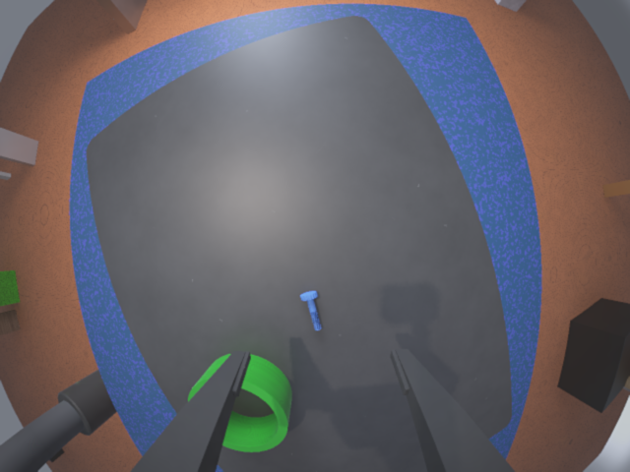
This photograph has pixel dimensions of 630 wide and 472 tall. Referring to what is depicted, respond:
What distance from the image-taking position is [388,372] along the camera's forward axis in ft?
0.718

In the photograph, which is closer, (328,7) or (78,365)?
(328,7)

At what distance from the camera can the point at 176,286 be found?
0.220m

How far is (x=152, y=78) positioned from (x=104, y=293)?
0.271m

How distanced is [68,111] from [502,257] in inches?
85.47

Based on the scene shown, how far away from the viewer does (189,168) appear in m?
0.221

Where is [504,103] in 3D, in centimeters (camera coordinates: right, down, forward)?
(24.2, -16.9, 22.3)

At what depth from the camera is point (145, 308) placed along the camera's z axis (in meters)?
0.219

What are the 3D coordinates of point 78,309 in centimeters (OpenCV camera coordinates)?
(-134.1, 41.5, 92.3)

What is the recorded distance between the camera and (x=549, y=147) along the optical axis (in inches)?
36.87

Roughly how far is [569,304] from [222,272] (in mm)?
1834

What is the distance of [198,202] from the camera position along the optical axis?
0.221m

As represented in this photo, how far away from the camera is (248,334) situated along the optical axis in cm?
21.9

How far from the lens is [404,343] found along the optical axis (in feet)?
0.719

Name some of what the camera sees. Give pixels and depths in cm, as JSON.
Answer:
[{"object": "bolt", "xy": [312, 308], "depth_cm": 20.9}]

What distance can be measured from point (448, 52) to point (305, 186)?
257mm
